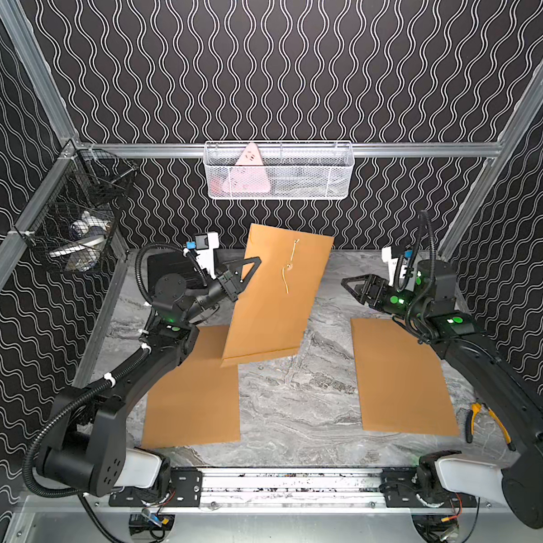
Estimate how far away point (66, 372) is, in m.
0.93
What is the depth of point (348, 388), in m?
0.91
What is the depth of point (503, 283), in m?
0.95
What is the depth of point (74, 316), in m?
0.97
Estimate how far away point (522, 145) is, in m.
0.90
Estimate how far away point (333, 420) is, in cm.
85.8
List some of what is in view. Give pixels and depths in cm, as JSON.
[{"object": "yellow handled pliers", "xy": [469, 434], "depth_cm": 82.0}, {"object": "pink triangular board", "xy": [248, 175], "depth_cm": 87.9}, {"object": "white wire mesh basket", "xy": [328, 172], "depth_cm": 87.2}, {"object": "black wire mesh basket", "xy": [71, 226], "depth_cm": 85.6}, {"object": "white object in black basket", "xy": [88, 232], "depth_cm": 88.2}]
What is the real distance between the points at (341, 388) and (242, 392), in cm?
26.6
